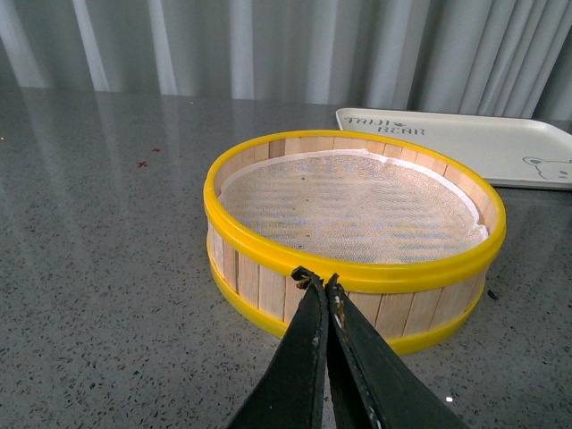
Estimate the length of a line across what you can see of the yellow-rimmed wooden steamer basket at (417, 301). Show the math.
Actual size ~ 17.4 cm
Opposite edges: (208, 219), (493, 259)
Size in pixels = sqrt((493 - 208)**2 + (259 - 219)**2) = 288 px
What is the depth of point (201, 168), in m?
0.430
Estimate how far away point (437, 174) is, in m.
0.327
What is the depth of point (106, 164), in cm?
43.1
